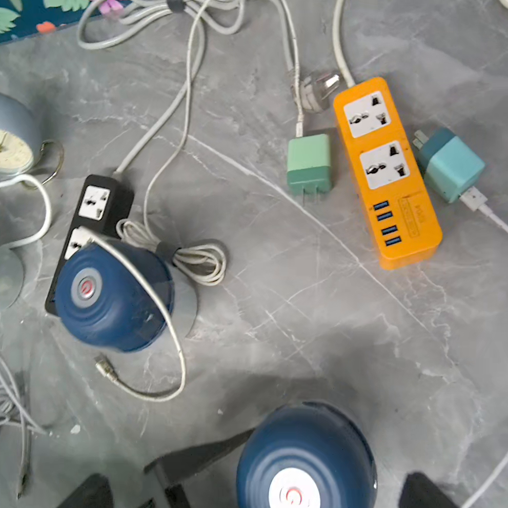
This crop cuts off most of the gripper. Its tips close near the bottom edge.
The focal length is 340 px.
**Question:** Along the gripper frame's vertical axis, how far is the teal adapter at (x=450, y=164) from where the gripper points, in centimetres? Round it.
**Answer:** Up by 5 centimetres.

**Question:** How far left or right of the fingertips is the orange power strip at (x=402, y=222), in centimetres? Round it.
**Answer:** Right by 13 centimetres.

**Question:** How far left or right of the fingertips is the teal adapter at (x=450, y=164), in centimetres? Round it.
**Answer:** Right by 16 centimetres.

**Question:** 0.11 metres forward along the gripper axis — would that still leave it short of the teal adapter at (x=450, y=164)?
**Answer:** Yes.

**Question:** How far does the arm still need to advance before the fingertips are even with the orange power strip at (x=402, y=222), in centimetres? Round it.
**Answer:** About 22 centimetres.

